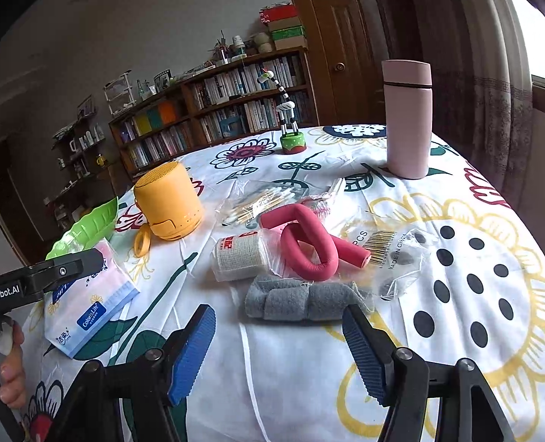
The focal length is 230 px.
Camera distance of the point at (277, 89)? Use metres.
Somewhere near 1.299 metres.

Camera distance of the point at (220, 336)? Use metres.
Somewhere near 0.152 metres.

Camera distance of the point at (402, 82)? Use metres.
Somewhere near 0.203 metres.

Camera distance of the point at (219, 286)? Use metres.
Somewhere near 0.194 metres.

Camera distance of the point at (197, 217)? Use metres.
Somewhere near 0.277 metres.

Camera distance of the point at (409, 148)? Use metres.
Somewhere near 0.248 metres.

